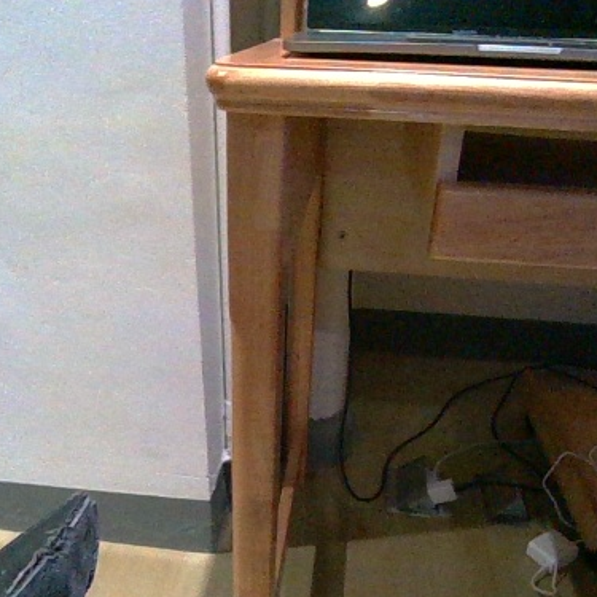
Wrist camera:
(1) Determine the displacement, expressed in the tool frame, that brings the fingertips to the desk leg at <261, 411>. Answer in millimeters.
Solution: In the gripper frame, the offset from the fingertips to the desk leg at <261, 411> is 32 mm left, 203 mm down and 360 mm forward.
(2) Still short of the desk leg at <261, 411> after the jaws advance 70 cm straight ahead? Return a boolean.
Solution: false
